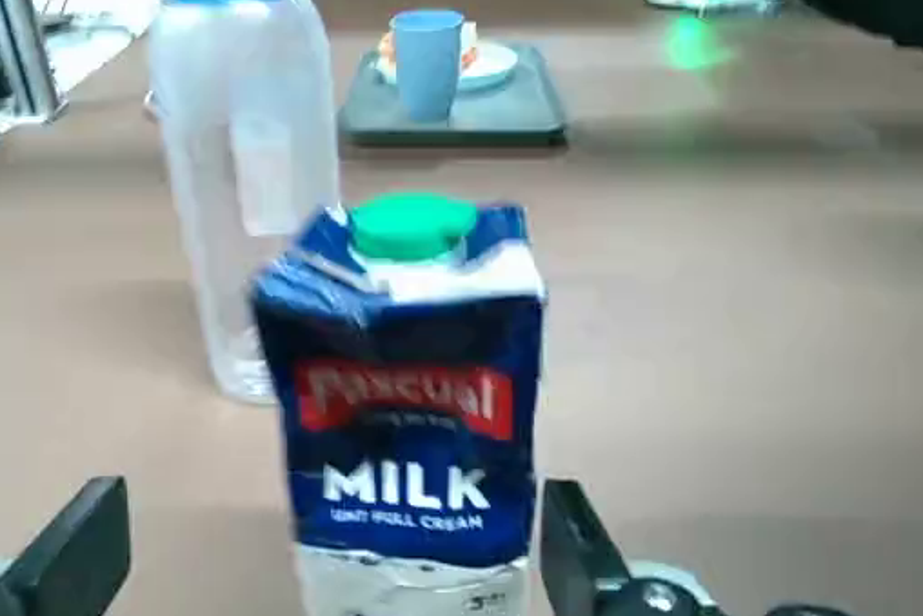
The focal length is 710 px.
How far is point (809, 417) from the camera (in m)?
0.39
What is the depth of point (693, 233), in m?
0.57
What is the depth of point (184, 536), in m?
0.34
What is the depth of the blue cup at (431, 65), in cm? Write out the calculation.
True span ≈ 6.7 cm
Endpoints: (396, 65), (458, 65)
Span in the image = 458 - 396 = 62 px
Distance = focal length · true span / span in the image = 710 · 6.7 / 62 = 76.7 cm
